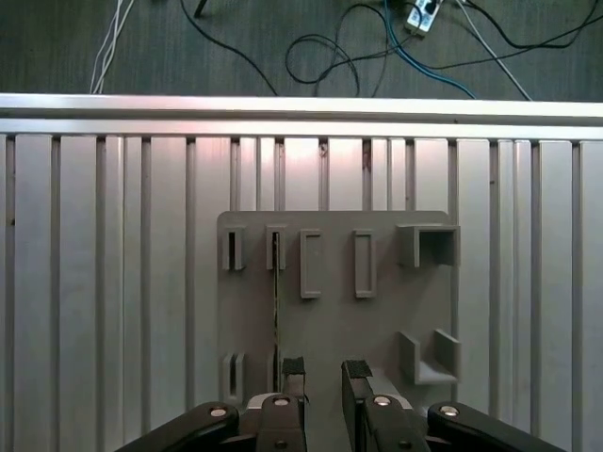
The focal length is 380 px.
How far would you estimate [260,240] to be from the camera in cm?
32.6

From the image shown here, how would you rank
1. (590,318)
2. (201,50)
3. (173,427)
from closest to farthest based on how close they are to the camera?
(173,427) → (590,318) → (201,50)

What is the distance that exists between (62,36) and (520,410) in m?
1.48

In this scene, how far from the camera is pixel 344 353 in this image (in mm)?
329

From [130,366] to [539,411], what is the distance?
14.78 inches

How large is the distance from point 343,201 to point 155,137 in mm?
178

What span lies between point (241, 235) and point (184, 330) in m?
0.10

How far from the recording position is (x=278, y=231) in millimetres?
311

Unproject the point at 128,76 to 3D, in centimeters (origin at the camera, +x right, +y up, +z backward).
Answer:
(-53.5, 48.4, -115.6)

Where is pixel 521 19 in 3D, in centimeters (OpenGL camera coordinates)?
(73.3, 70.3, -122.1)

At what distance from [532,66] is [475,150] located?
3.832 ft

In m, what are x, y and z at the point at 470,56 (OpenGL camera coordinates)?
(0.554, 0.570, -1.200)

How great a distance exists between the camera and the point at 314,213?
328 mm

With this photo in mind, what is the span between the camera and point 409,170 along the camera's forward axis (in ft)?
1.13

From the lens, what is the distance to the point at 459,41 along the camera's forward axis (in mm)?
1197

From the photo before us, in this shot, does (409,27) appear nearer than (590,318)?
No

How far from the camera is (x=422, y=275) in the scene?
1.091ft

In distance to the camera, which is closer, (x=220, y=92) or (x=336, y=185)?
(x=336, y=185)

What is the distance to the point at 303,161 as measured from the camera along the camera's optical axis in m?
0.34

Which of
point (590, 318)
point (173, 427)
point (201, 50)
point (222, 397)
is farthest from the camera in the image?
point (201, 50)

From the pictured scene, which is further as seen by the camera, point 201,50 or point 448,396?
point 201,50

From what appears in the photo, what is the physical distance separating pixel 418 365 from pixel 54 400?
318mm

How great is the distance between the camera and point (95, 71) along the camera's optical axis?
1.16 m
